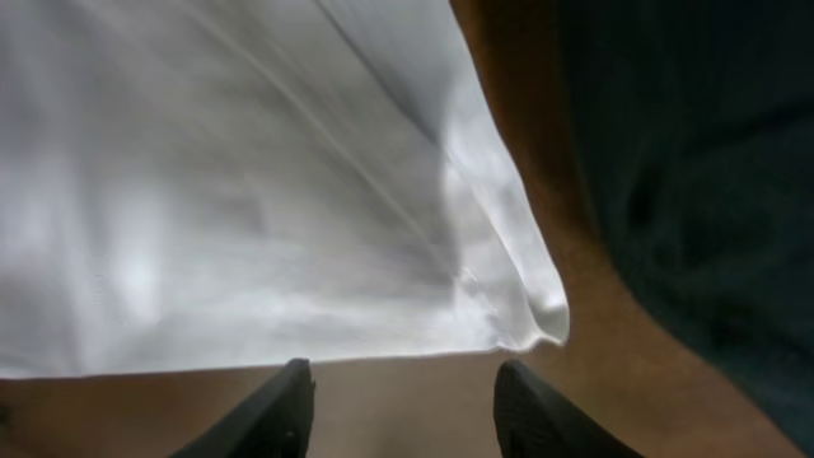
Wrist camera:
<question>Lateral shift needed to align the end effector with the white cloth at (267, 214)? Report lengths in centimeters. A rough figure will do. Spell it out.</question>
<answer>Four centimetres to the left.</answer>
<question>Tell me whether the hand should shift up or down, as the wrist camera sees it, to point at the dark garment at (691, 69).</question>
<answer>Up.</answer>
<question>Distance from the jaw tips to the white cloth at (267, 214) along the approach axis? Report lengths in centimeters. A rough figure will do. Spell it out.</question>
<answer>Five centimetres.</answer>
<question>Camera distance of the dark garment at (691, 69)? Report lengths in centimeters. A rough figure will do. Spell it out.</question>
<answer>Seven centimetres.</answer>
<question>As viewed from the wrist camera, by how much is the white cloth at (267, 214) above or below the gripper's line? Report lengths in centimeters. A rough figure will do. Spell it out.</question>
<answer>Two centimetres up.</answer>
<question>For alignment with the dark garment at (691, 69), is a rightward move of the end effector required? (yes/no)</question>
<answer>Yes.</answer>
